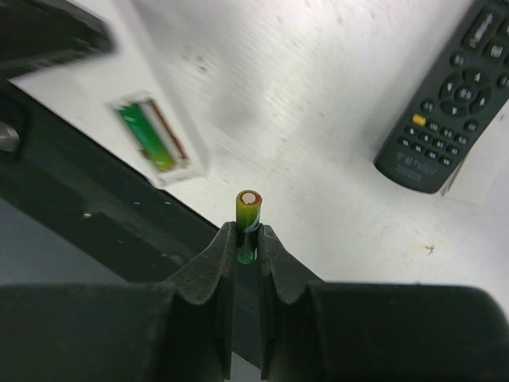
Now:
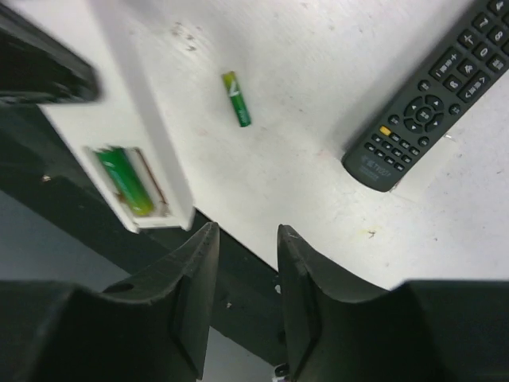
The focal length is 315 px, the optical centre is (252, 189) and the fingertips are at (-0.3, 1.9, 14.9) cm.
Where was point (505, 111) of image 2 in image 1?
out of view
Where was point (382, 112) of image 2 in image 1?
[413, 101]
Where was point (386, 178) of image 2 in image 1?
[431, 177]
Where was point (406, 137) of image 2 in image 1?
[446, 123]
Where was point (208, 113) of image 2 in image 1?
[227, 131]
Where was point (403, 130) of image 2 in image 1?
[442, 117]
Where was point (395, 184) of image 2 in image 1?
[445, 183]
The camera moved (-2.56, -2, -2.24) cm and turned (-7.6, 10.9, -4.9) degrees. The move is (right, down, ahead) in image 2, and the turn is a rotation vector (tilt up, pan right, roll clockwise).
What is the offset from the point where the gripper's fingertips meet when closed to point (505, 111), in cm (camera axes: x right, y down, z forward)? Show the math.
In image 1: out of view, so can't triangulate
Depth by eye ≈ 23.2 cm
Right of the camera ≈ 18.9 cm
Down from the camera ≈ -5.9 cm
From the fingertips = (right, down, depth) − fingertips = (18.9, -5.9, 23.2) − (-0.3, 1.9, 14.9) = (19.2, -7.8, 8.3) cm
Would the fingertips close on that exact spot? no
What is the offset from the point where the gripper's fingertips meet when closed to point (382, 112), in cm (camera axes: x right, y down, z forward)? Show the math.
In image 1: (413, 101)
Lens distortion: small
Corrected for the turn = (413, 101) rotated by (7.6, -10.9, 4.9) degrees = (357, 74)
Parallax in y = 74 − 112 = -38 px
Pixels from centre = 74 − 189 = -115 px
Depth = (focal length × move down − pixels from centre × move ahead) ÷ parallax = (315 × (-2) − (-115) × (-2.24)) ÷ (-38) = (-630 − 257.6) ÷ (-38) = -887.6 ÷ (-38) = 23.4 cm
Right of the camera ≈ 9.8 cm
Down from the camera ≈ -5.8 cm
From the fingertips = (right, down, depth) − fingertips = (9.8, -5.8, 23.4) − (-0.3, 1.9, 14.9) = (10.1, -7.7, 8.5) cm
Would the fingertips close on that exact spot? no
